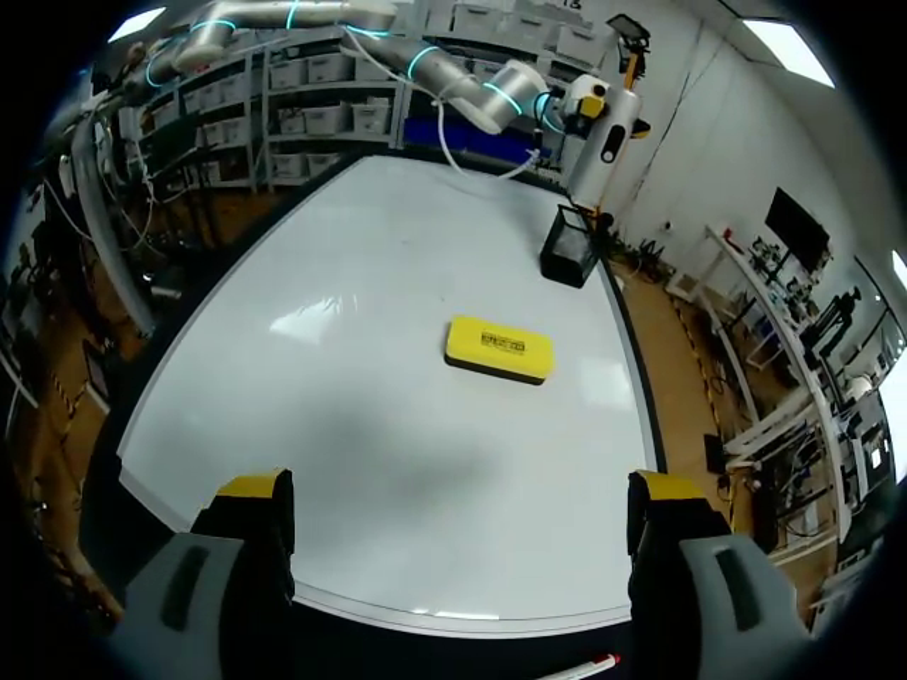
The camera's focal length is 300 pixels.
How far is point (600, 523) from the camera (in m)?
0.22
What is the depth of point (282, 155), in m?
1.77
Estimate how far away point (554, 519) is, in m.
0.22
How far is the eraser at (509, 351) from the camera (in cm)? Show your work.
Real span ≈ 11.0 cm
Edges: (447, 337), (553, 362)
Apparent span = √((553 − 447)² + (362 − 337)²) = 109 px
Depth = focal length × real span / apparent span = 300 × 11.0 / 109 = 30.3 cm
